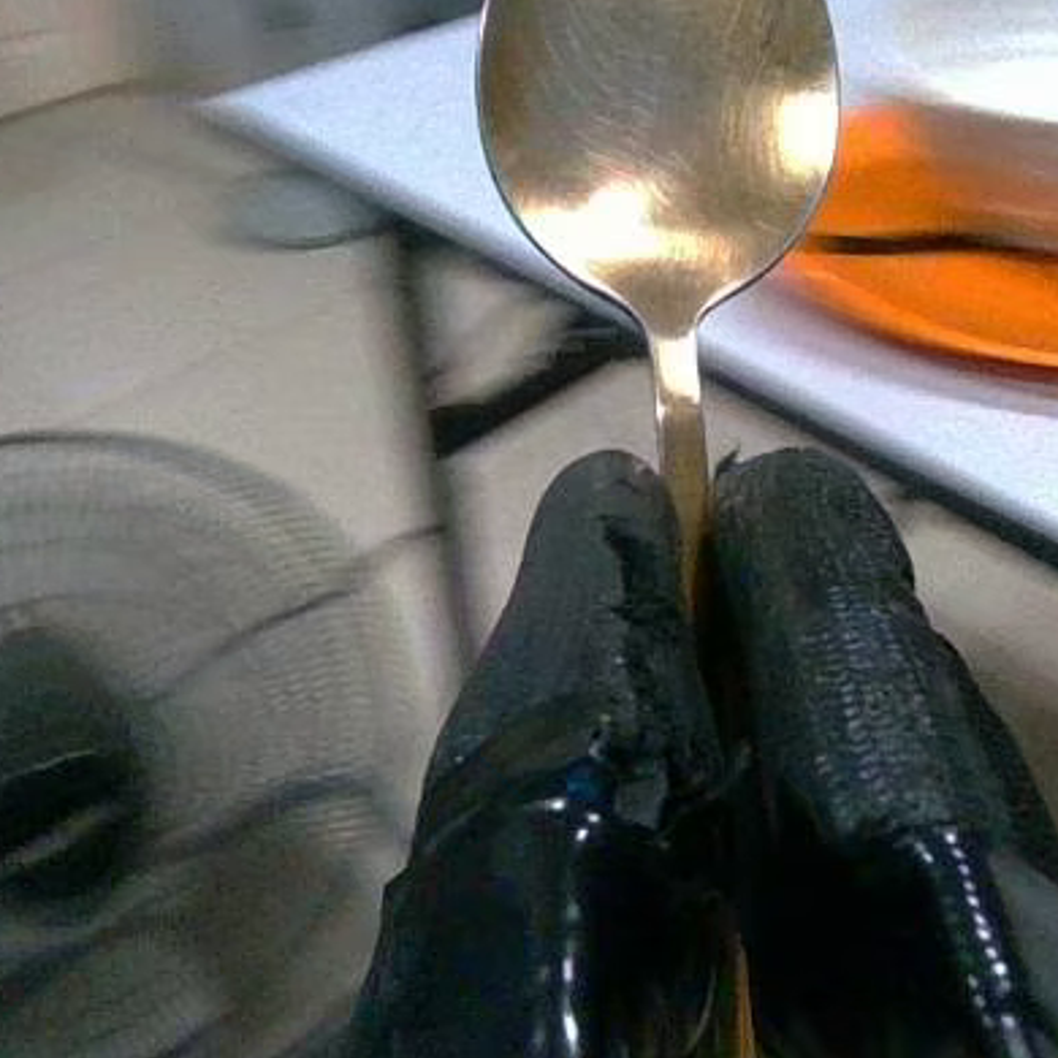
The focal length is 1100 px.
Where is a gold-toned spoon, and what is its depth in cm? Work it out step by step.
Position in the image: (657, 58)
Edges: (542, 251), (840, 120)
Size in pixels = √((840 − 542)² + (251 − 120)²) = 326 px
Actual size ≈ 3.7 cm
Distance = focal length × actual size / size in pixels = 1100 × 3.7 / 326 = 12.5 cm
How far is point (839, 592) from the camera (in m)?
0.072
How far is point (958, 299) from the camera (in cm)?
33.0
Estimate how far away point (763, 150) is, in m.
0.123
